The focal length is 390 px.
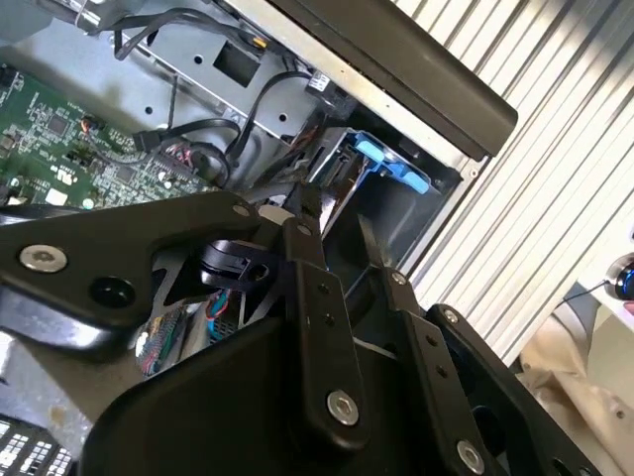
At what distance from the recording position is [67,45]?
298 mm

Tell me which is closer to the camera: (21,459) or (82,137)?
(82,137)

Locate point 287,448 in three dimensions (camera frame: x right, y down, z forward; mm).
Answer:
(-4, 33, 61)

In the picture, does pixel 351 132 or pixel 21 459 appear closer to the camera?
pixel 351 132

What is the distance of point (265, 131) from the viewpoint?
0.257 m

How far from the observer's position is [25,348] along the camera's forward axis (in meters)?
0.059

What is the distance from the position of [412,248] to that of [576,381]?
61.7cm

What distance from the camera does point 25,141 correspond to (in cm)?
29.9

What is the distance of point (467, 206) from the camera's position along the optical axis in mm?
403

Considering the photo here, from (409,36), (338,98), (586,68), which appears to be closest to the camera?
(409,36)

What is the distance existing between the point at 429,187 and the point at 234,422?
19.7 cm

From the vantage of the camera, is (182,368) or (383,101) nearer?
(182,368)

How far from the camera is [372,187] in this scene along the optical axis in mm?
327

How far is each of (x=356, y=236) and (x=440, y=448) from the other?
8.6cm

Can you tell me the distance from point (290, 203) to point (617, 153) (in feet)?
1.426

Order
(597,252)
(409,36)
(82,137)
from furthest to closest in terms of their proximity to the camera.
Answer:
(597,252)
(82,137)
(409,36)

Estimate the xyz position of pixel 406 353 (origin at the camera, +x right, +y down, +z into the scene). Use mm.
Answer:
(21, 27, 90)

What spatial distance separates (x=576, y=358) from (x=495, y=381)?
33.31 inches

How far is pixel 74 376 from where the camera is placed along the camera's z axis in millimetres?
60

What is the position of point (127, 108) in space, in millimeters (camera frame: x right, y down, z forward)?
(-154, -105, 317)

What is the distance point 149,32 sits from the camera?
0.720ft

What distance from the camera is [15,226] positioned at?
0.066 meters

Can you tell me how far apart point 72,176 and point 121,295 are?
298mm
